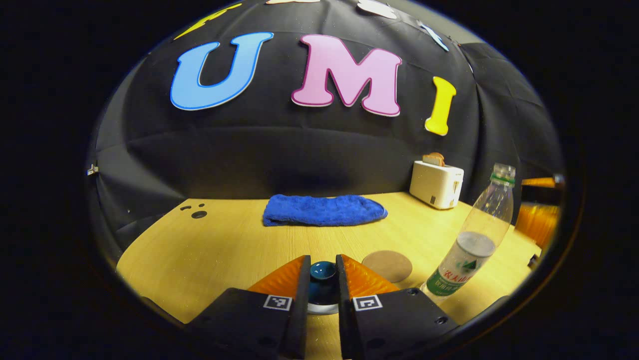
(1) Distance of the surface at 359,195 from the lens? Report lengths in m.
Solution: 0.602 meters
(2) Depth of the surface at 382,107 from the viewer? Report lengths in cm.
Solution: 43.5 centimeters
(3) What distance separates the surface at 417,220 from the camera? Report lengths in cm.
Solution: 41.4 centimeters
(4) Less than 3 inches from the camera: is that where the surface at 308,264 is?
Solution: no
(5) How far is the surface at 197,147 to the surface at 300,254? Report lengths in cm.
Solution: 44.3 centimeters
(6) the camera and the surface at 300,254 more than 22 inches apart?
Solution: no
